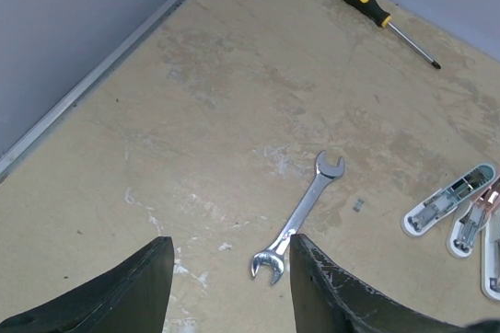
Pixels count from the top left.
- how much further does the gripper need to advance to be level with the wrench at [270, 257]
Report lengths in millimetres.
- Still 125 millimetres.
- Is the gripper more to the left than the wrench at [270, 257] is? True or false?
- true
